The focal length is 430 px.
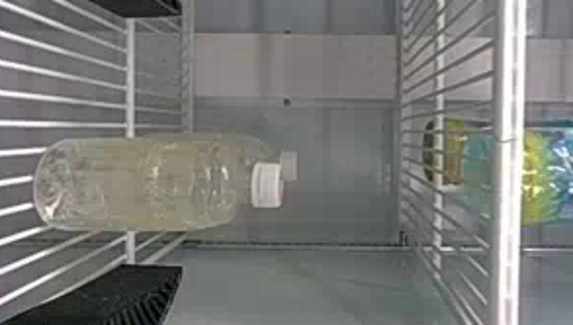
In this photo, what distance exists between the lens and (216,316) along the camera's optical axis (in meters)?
0.36

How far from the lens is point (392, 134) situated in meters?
0.57

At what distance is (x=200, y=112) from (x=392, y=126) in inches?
10.22

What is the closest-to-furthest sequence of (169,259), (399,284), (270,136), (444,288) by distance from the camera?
1. (444,288)
2. (399,284)
3. (169,259)
4. (270,136)

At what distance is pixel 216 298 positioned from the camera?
0.40 m

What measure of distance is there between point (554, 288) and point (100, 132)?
560 millimetres

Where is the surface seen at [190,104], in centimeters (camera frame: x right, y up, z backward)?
(-12.2, 7.5, -56.3)

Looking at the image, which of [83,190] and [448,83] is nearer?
[83,190]

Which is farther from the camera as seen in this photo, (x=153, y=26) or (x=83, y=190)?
(x=153, y=26)

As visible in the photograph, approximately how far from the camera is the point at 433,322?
0.33m

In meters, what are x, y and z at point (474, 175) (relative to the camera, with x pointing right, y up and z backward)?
(0.131, -0.009, -0.283)

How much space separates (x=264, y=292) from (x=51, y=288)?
0.707ft

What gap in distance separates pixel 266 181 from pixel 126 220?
94mm

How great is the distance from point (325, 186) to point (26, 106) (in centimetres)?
40.1

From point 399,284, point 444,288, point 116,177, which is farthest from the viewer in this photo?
point 399,284

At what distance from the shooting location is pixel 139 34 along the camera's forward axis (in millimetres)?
557

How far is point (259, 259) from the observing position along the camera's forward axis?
50.8 centimetres

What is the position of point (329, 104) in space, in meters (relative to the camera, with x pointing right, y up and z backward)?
(0.059, 0.078, -0.568)

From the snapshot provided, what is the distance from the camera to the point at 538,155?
243mm

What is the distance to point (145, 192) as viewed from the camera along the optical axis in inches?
11.13

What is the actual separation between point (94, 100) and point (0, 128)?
0.11 meters

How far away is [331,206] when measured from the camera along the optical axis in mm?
583

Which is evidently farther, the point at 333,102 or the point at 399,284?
the point at 333,102
